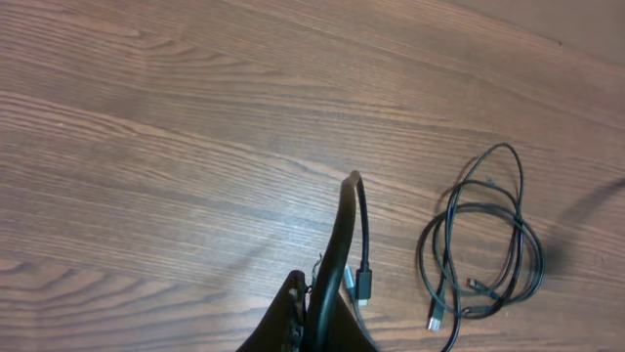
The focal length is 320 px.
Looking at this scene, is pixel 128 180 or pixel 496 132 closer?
pixel 128 180

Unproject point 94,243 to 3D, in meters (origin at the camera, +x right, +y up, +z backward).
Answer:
(-0.213, -0.066, -0.306)

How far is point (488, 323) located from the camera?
38.2 cm

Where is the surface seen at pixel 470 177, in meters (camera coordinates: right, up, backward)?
(0.222, -0.002, -0.447)

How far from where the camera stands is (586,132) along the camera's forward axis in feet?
1.786

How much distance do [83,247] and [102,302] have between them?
0.182 ft

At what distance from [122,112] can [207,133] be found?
95 mm

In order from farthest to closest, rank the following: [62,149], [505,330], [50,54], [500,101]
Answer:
[500,101]
[505,330]
[50,54]
[62,149]

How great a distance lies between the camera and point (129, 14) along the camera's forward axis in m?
0.399

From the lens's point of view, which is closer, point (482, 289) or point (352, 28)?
point (482, 289)

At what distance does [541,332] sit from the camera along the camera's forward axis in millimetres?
395

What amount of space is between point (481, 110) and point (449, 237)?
0.225m

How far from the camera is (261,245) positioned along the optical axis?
34.5cm

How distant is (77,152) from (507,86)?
0.622m

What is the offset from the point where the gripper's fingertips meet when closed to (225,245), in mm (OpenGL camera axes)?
(-93, -40, -240)

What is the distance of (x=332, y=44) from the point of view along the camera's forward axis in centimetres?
46.6

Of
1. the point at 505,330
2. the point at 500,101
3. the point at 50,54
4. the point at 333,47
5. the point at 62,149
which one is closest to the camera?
the point at 62,149

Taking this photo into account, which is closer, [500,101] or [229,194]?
[229,194]

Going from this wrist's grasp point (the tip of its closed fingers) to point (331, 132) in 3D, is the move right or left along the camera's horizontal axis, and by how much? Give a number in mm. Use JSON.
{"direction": "right", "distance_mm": 24}

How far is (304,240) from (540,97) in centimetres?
49.2

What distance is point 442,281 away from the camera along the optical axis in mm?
385

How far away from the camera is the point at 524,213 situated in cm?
45.1

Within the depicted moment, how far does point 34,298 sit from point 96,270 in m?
0.050

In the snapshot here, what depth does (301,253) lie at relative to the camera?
0.353 meters

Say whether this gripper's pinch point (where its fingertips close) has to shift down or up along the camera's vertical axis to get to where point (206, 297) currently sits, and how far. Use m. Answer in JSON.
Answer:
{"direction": "down", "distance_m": 0.087}

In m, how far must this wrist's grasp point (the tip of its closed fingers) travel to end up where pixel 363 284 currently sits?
0.264

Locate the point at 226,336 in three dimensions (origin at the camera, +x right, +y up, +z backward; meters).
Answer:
(-0.085, -0.156, -0.308)
